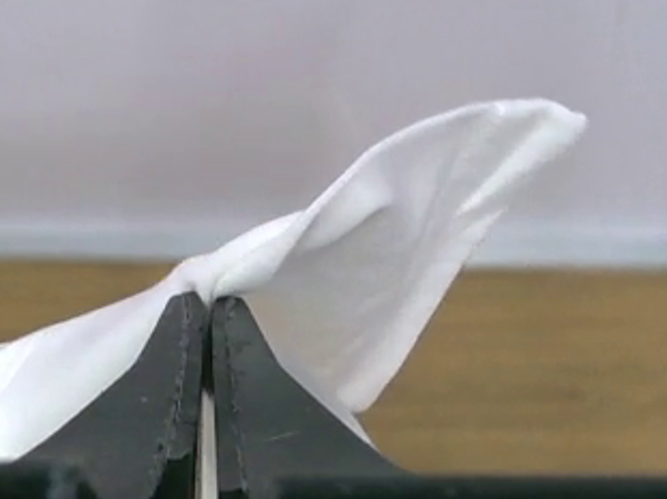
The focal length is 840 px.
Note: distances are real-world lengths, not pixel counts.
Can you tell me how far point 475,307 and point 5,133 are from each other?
0.356 meters

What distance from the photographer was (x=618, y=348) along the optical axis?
619 mm

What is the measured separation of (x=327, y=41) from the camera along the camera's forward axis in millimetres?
477

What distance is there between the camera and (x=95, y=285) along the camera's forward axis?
0.644 meters

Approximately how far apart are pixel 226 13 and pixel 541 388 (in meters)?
0.333

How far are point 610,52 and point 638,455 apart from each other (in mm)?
262

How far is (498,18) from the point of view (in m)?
0.464

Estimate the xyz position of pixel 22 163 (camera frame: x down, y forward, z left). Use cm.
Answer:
(-6.3, 57.1, 21.8)

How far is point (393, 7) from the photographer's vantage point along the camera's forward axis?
18.02 inches

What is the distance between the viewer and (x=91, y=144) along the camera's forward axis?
1.821ft

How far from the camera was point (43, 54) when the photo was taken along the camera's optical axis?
0.483 metres

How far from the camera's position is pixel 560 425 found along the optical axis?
0.587 meters

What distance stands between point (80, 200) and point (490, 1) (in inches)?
12.75

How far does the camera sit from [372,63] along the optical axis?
49.3 centimetres

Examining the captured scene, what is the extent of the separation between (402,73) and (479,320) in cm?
21.1

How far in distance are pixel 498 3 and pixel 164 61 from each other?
18.9 cm

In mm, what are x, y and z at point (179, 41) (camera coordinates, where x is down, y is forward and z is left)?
(-122, 476, 88)

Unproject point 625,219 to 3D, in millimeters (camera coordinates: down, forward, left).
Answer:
(-24, 624, -203)
